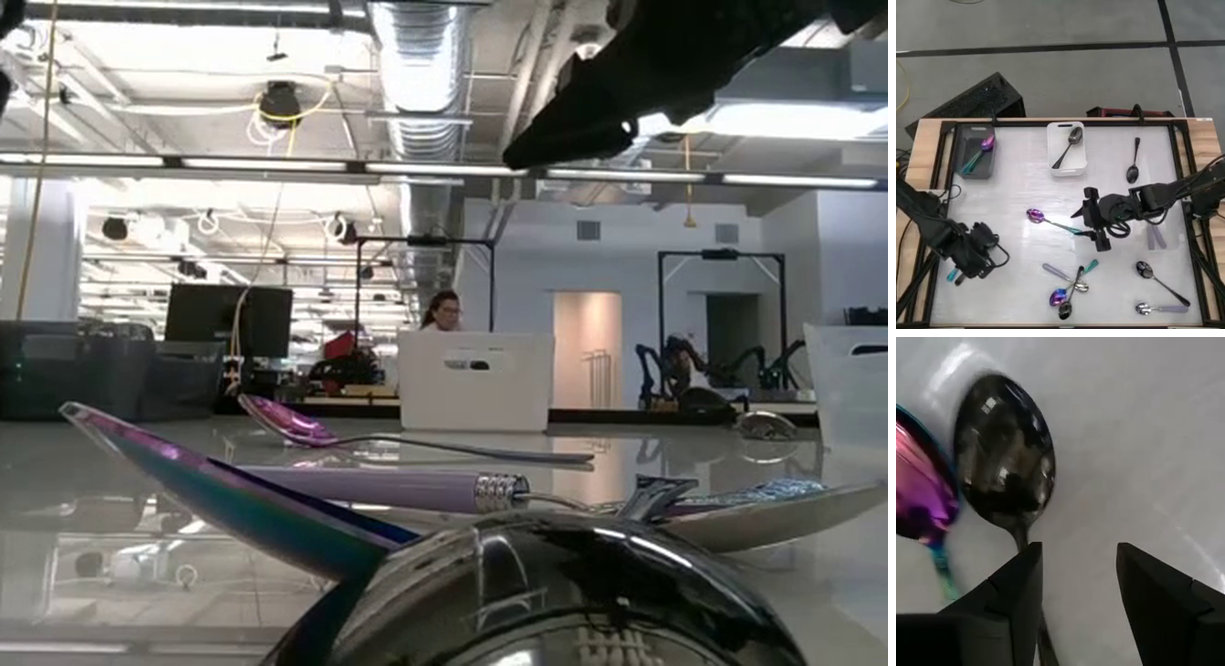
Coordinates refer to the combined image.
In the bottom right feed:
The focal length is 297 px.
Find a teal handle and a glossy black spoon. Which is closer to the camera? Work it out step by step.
Teal handle: at (942, 569), depth ≈ 16.8 cm
Glossy black spoon: at (1005, 452), depth ≈ 14.6 cm
Compare the depths: 14.6 < 16.8
Closer: glossy black spoon
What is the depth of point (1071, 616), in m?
0.198
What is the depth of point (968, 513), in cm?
16.5
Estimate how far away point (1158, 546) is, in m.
0.203
